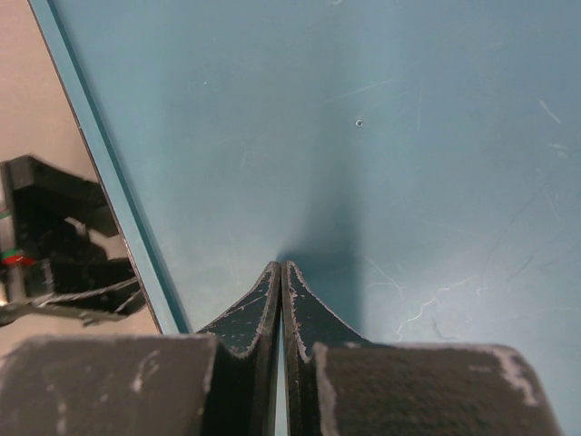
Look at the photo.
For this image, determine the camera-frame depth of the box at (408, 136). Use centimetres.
13.6 cm
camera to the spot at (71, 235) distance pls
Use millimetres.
224 mm
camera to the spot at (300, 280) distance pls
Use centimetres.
12.1 cm
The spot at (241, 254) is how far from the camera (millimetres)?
154 mm
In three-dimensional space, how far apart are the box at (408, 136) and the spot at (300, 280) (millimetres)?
69 mm
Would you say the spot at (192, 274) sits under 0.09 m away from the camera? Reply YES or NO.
NO
